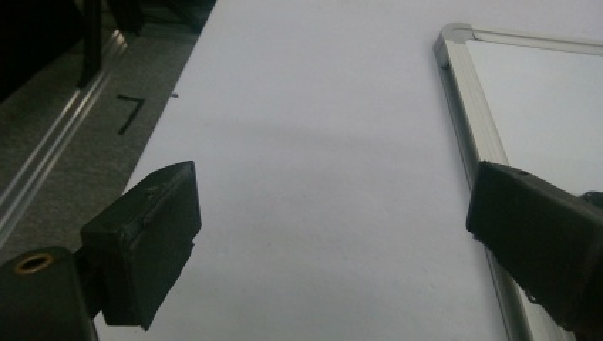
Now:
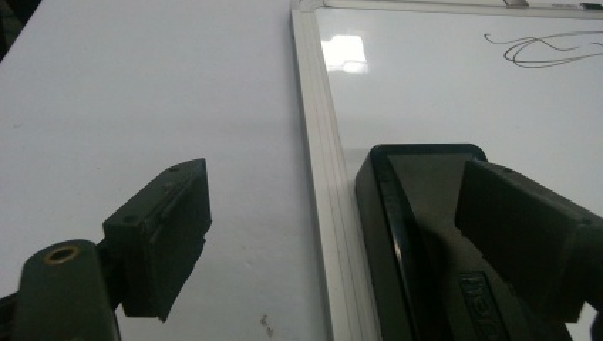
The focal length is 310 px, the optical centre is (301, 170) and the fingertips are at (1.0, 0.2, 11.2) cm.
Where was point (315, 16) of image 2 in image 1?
[467, 48]
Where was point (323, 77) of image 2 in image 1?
[488, 113]
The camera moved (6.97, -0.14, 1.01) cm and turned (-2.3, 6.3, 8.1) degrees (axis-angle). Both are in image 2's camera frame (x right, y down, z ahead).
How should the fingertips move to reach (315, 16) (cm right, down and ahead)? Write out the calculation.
Same point in image 1: (467, 48)
Lens distortion: small
Without the rotation = (467, 48) rotated by (2.3, -6.3, -8.1) degrees = (409, 20)
Parallax in x = 409 - 315 = 94 px
Pixels from centre = 409 - 301 = 108 px
Depth = (focal length * move right - pixels from centre * move ahead) / parallax = (310 * 6.97 - 108 * 1.01) / 94 = (2160.7 - 109.08) / 94 = 2051.62 / 94 = 21.8 cm
Right of the camera: about 0.9 cm
Down from the camera: about -11.0 cm
Offset = (right, down, depth) - fingertips = (0.9, -11.0, 21.8) - (1.0, 0.2, 11.2) = (-0.1, -11.2, 10.6) cm
Is that point where the fingertips would close? no
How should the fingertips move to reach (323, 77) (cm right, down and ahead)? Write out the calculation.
Same point in image 1: (488, 113)
Lens distortion: small
Without the rotation = (488, 113) rotated by (2.3, -6.3, -8.1) degrees = (436, 81)
Parallax in x = 436 - 323 = 113 px
Pixels from centre = 436 - 301 = 135 px
Depth = (focal length * move right - pixels from centre * move ahead) / parallax = (310 * 6.97 - 135 * 1.01) / 113 = (2160.7 - 136.35) / 113 = 2024.35 / 113 = 17.9 cm
Right of the camera = (x - centre x) * depth / focal length = (323 - 301) * 17.9 / 310 = 1.3 cm
Down from the camera = (y - centre y) * depth / focal length = (77 - 170) * 17.9 / 310 = -5.4 cm
Offset = (right, down, depth) - fingertips = (1.3, -5.4, 17.9) - (1.0, 0.2, 11.2) = (0.3, -5.6, 6.7) cm
Is that point where the fingertips would close? no
